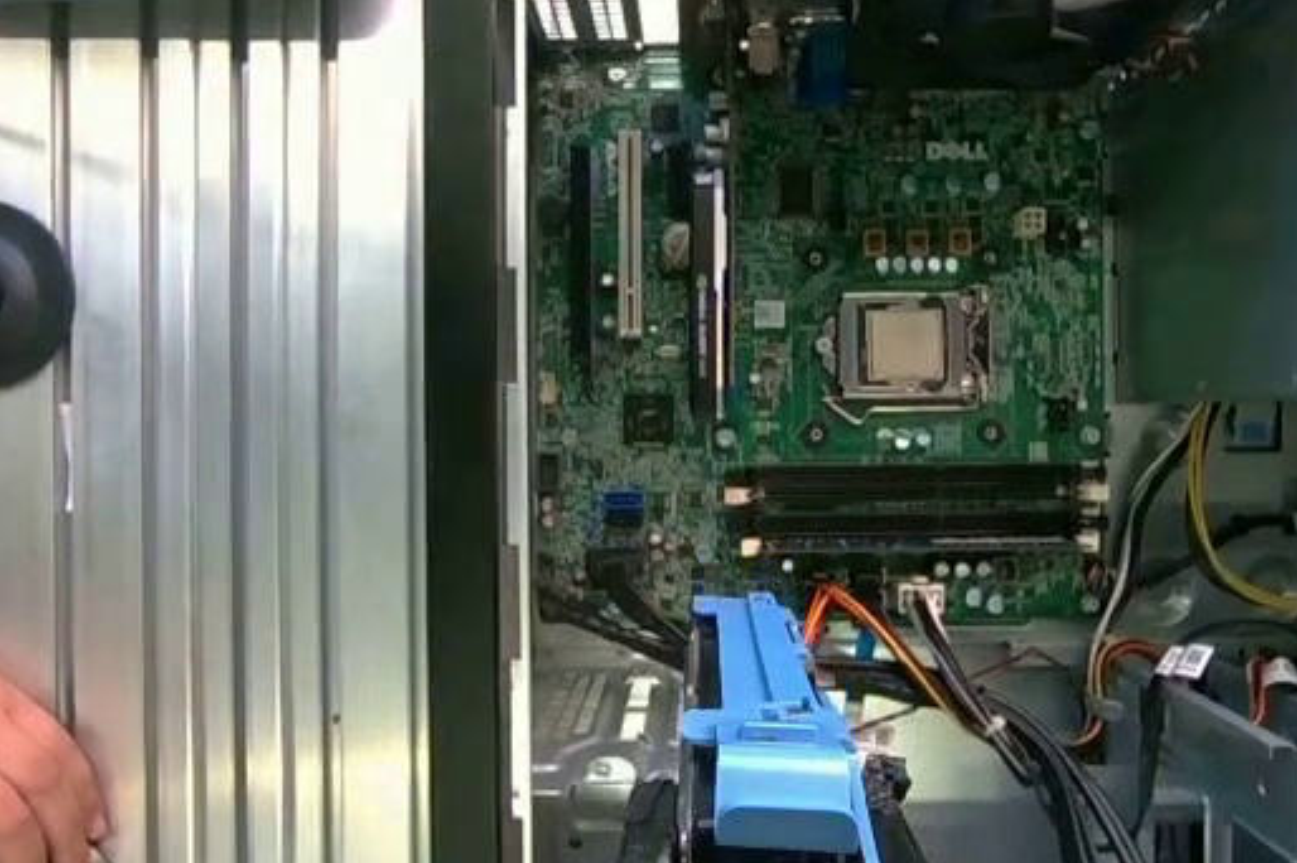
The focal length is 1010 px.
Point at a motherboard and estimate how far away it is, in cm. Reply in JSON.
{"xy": [823, 346], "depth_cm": 42.2}
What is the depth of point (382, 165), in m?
0.440
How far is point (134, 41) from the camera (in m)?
0.439
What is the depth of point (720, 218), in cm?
35.6
